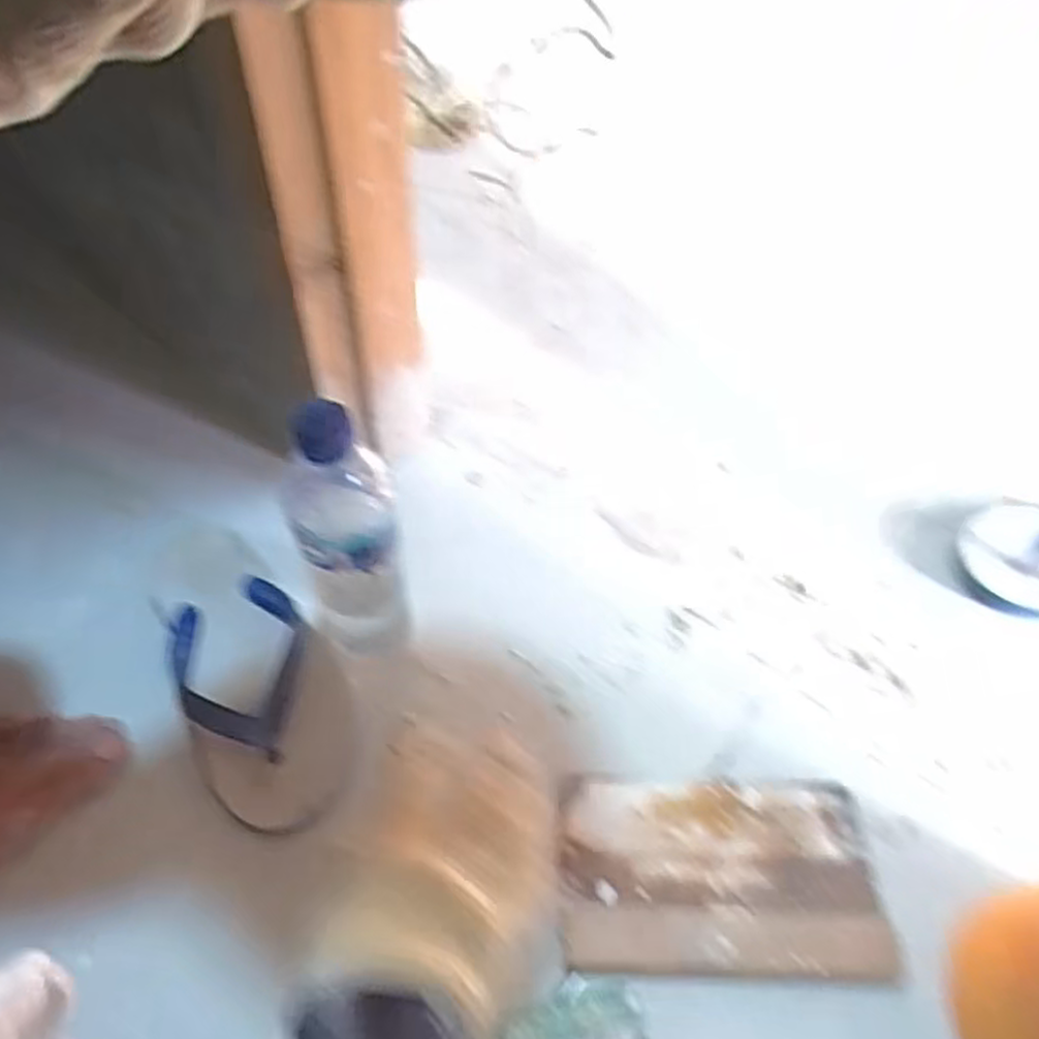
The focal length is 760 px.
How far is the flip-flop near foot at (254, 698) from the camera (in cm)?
54.5
